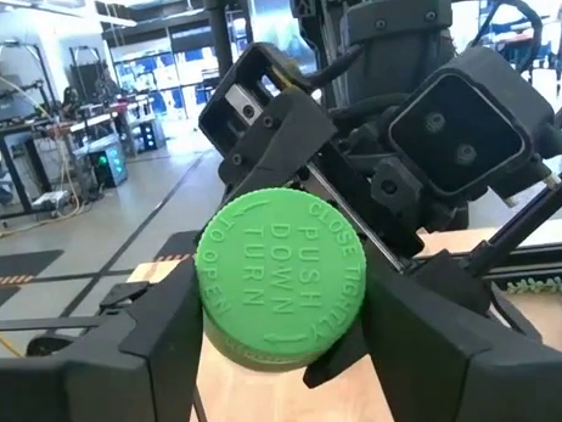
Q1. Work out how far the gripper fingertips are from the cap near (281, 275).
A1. about 8 millimeters

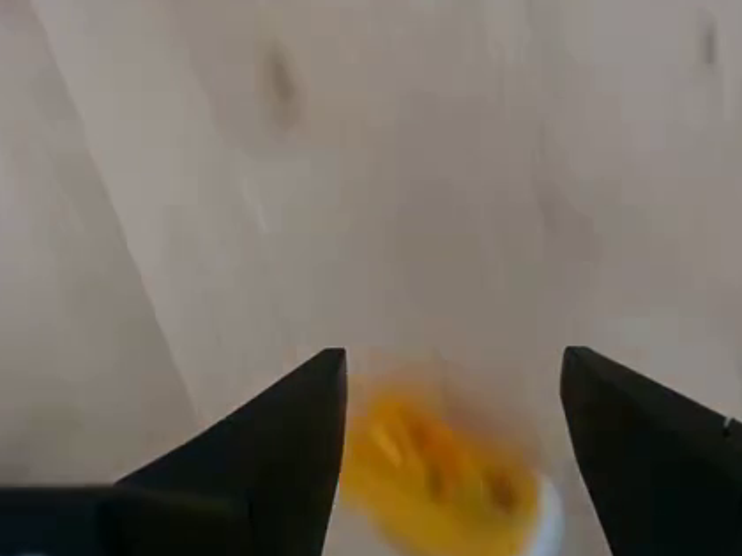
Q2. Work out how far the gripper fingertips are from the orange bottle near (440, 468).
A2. about 94 millimeters

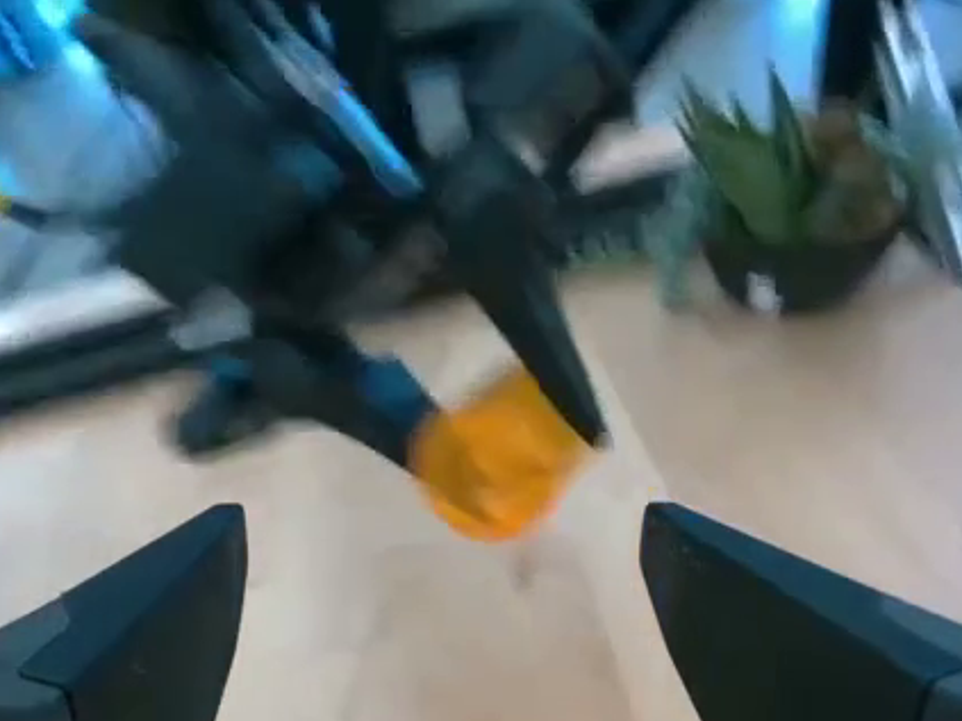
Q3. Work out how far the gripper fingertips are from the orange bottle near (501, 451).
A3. about 106 millimeters

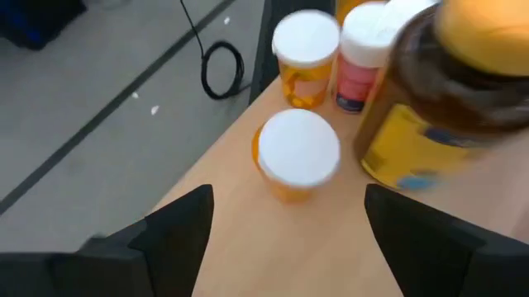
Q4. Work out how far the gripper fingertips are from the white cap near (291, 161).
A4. about 36 millimeters

